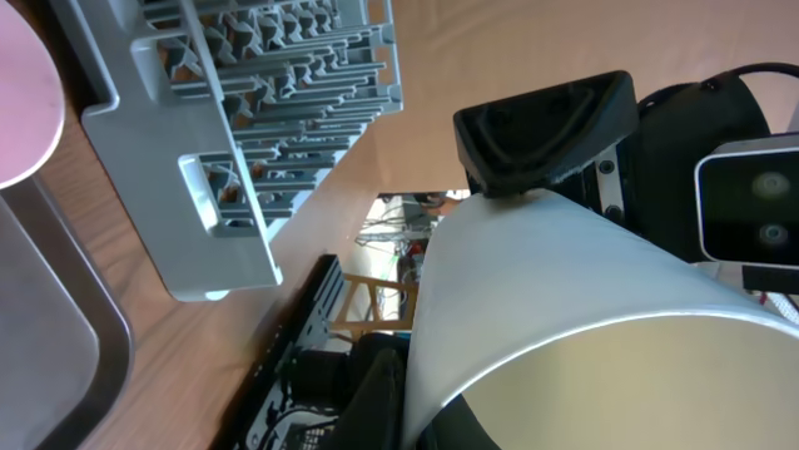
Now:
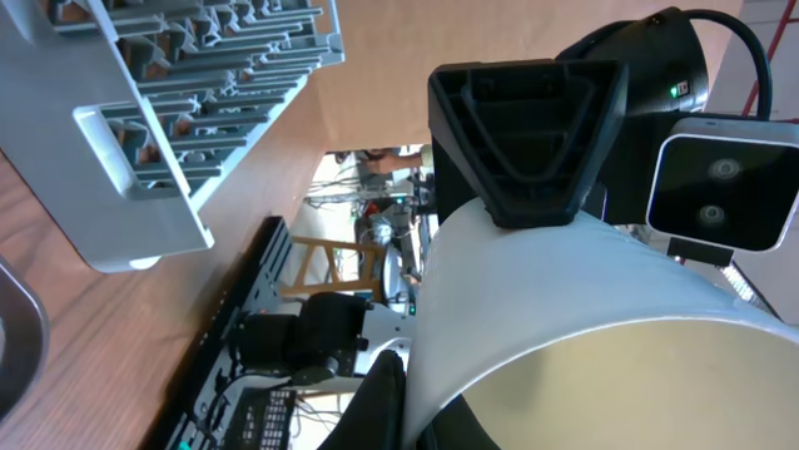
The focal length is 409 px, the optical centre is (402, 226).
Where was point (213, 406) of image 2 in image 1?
[264, 440]
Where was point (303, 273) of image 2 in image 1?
[346, 310]
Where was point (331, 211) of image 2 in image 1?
[378, 250]
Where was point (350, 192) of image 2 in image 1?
[395, 231]
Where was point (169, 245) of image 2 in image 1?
[243, 280]
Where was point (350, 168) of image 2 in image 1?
[396, 208]
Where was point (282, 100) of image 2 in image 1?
[344, 147]
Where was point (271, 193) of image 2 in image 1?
[327, 233]
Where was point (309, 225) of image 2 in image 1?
[356, 262]
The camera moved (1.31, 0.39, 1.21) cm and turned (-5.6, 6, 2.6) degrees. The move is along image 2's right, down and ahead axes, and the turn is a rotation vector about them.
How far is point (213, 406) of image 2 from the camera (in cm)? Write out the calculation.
Match in image 1: (264, 440)
Lens distortion: small
Corrected for the turn = (264, 440) rotated by (5.6, -6, -2.6) degrees = (231, 406)
Parallax in x = 231 − 213 = 18 px
Pixels from centre = 231 − 402 = -171 px
Depth = (focal length × move right − pixels from centre × move ahead) ÷ parallax = (409 × 1.31 − (-171) × 1.21) ÷ 18 = (535.79 − (-206.91)) ÷ 18 = 742.7 ÷ 18 = 41.3 cm
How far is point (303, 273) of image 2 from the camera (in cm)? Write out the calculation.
Match in image 1: (346, 310)
Lens distortion: small
Corrected for the turn = (346, 310) rotated by (5.6, -6, -2.6) degrees = (306, 274)
Parallax in x = 306 − 303 = 3 px, too small to triangulate
Estimated depth ≈ 269.9 cm
